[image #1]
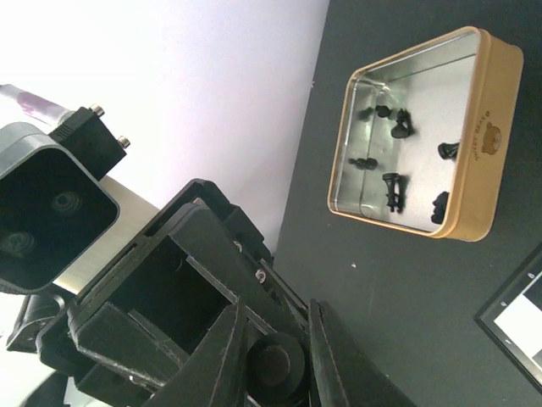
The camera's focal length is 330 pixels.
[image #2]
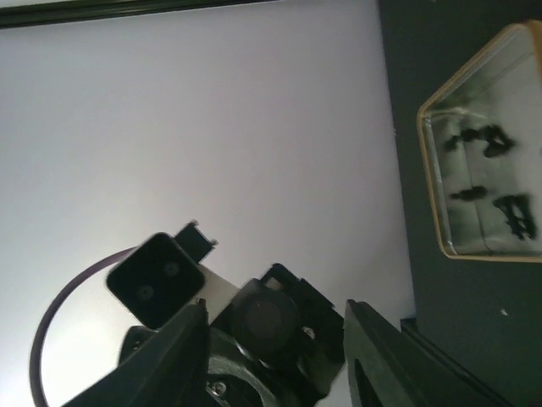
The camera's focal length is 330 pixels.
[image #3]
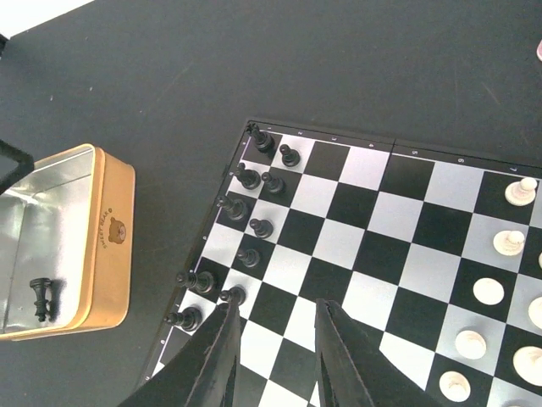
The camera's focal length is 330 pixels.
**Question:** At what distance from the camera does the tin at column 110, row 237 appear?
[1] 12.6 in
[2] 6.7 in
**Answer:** 1

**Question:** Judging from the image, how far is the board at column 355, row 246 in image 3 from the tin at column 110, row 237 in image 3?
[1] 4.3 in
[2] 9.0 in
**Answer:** 2

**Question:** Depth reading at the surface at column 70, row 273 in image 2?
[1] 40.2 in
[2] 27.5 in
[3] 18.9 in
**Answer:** 2

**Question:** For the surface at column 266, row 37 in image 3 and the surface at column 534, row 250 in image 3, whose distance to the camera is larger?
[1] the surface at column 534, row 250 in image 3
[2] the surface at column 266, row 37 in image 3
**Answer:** 2

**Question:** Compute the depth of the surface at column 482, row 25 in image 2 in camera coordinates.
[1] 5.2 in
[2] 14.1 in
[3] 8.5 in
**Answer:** 2

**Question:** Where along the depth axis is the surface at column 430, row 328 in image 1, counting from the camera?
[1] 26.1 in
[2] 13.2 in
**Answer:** 2

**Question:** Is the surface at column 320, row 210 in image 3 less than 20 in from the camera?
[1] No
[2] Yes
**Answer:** 2

